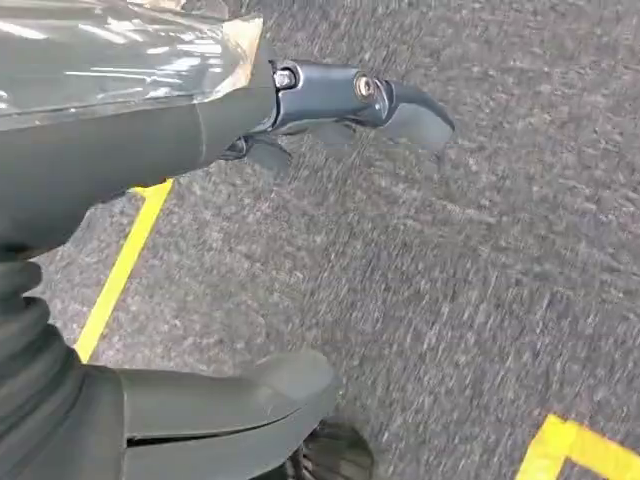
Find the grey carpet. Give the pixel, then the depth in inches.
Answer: (x=539, y=251), 15.0 inches
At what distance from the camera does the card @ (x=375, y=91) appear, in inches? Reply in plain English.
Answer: I can't see the card here.
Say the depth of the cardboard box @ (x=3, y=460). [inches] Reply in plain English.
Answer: I can't find the cardboard box in this picture.
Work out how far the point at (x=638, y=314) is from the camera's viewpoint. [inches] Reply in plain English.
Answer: The distance from the camera to the point at (x=638, y=314) is 13.5 inches.
